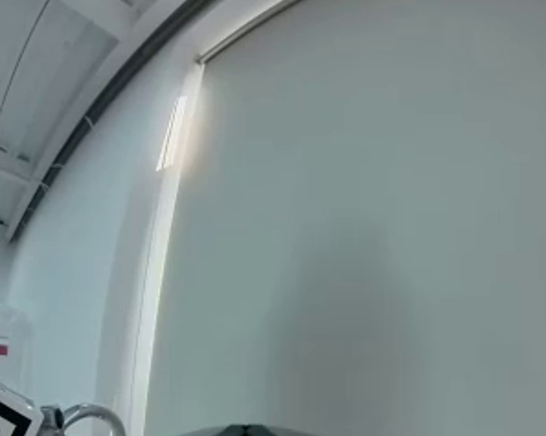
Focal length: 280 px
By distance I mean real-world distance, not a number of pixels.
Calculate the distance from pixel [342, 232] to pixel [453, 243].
20.3 cm
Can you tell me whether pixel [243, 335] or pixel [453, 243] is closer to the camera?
pixel [453, 243]
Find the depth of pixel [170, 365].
62.5 cm
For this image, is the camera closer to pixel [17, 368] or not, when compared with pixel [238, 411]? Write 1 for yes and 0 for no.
0
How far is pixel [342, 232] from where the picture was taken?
55.1 cm
